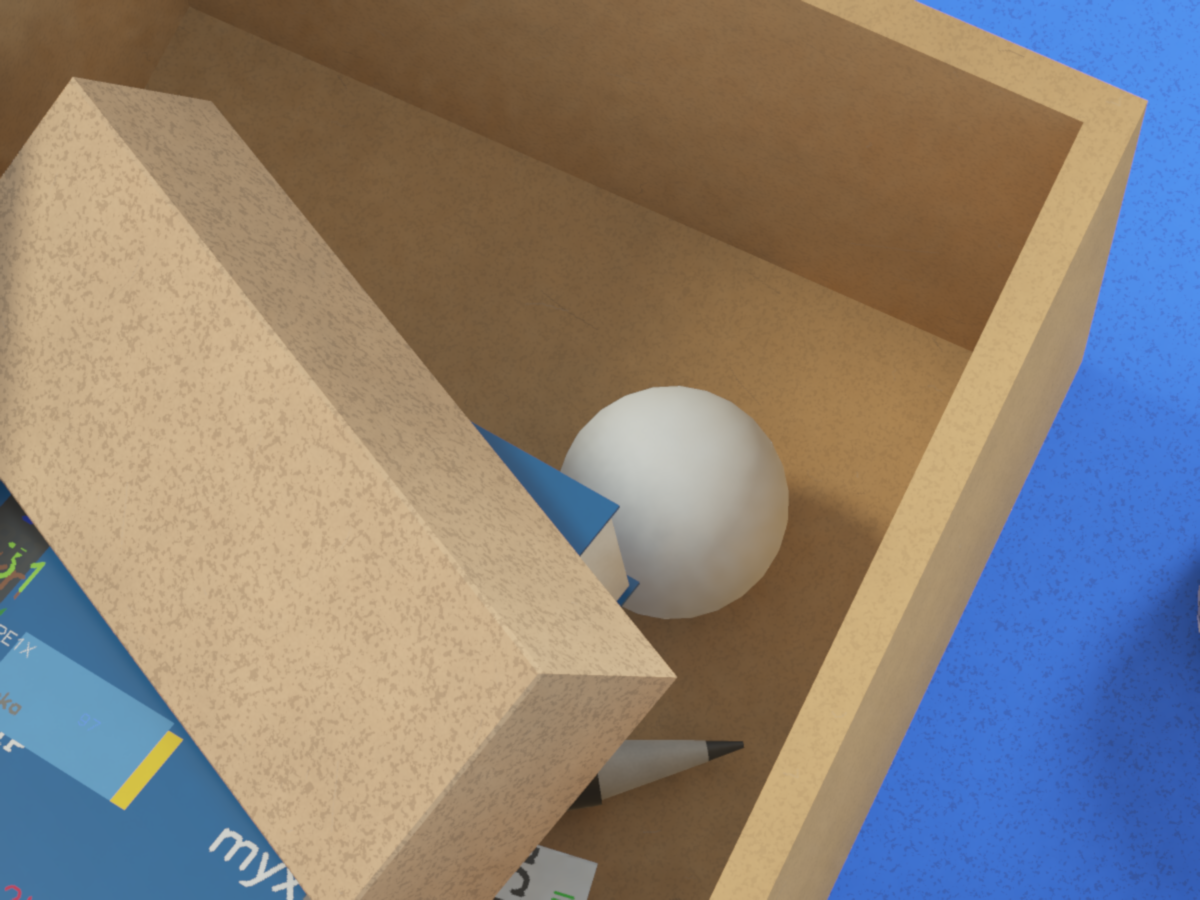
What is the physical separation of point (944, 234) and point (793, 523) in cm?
9.2

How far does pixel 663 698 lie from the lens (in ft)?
3.866

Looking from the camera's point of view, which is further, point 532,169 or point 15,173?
point 532,169

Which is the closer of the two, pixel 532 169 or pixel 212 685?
pixel 212 685

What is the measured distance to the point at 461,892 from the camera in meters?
1.033

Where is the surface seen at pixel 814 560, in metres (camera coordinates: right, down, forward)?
(0.054, 0.028, 1.189)

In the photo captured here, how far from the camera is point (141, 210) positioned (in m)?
1.052

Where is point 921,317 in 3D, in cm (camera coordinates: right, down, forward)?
(8.1, -3.3, 120.1)

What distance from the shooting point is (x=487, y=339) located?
120.9 cm

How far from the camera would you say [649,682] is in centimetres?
101.4

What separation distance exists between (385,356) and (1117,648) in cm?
23.0

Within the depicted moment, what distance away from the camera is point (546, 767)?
1.014m

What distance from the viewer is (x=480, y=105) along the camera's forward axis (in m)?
1.208

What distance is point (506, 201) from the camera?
4.006 feet

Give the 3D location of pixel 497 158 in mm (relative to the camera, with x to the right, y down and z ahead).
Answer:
(-26, -75, 1225)

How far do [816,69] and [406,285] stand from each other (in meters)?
0.167

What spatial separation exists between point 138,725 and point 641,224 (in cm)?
23.8

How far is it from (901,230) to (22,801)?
0.264 meters

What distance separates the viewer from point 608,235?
3.995ft

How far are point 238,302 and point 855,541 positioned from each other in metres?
0.219
